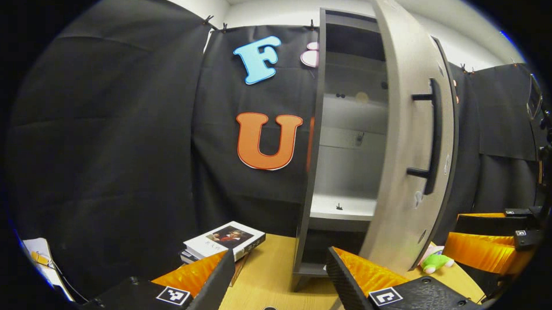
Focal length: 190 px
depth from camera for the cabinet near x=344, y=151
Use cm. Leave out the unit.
62.3
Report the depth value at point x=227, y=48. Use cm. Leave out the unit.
88.0
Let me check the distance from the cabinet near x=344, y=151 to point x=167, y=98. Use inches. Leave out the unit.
30.9
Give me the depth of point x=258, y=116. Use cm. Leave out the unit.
85.8
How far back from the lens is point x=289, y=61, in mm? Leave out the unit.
847
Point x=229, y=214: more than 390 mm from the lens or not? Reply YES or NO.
YES
